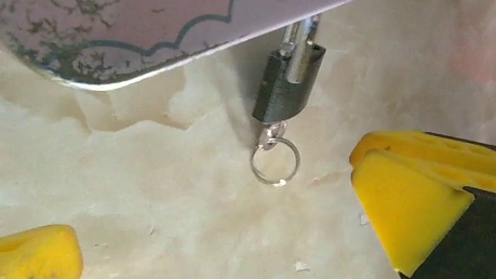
Question: Find the left/right offset of the padlock near (x=287, y=82) relative to the tips of the gripper.
Answer: Estimate: 2 millimeters to the left.

Question: Work out how far the padlock near (x=287, y=82) is from the camera's viewpoint.
Answer: Roughly 161 millimeters.

Question: Tell me the up/down offset of the padlock near (x=287, y=82) relative to the end effector's line of sight in the wrist image.
Answer: Jog 5 millimeters up.

